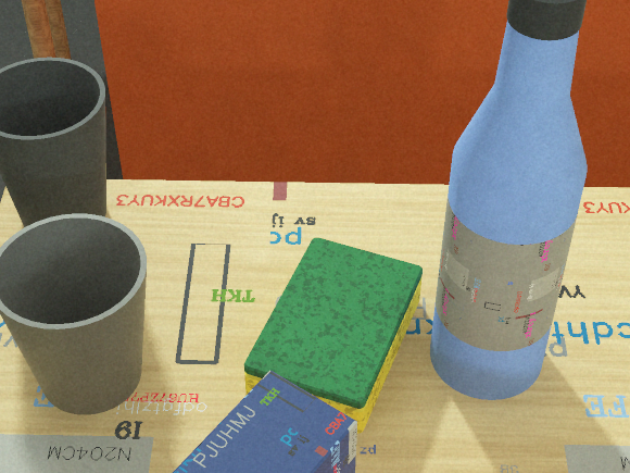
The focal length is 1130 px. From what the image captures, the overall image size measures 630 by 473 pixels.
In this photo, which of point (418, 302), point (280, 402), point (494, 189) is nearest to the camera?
point (280, 402)

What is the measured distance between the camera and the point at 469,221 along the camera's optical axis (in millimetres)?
508

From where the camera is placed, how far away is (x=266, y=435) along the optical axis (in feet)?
1.238

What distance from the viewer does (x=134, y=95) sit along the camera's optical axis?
107.5 centimetres

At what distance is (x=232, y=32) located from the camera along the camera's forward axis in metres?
1.021

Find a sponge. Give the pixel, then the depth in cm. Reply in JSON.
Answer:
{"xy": [338, 326], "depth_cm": 58.4}

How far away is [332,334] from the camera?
1.904 ft

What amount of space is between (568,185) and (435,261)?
0.571 ft

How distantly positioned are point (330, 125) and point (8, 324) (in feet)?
1.989

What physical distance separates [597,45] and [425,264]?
45.7cm

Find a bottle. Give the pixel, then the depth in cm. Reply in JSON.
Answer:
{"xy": [513, 203], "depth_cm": 48.7}

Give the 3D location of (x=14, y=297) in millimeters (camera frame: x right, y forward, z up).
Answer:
(-148, 560, -30)

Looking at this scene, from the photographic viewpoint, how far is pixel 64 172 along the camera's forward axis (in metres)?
0.620

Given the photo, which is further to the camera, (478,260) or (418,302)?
(418,302)

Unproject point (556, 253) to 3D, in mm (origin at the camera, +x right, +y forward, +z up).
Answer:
(110, 517, -8)

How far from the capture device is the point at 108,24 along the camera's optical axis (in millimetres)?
1018

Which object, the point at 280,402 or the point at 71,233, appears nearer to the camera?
the point at 280,402

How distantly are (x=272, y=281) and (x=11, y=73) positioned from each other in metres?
0.188

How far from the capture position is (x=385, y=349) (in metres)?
0.573

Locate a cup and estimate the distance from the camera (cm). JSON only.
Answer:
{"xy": [72, 289], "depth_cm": 59.0}
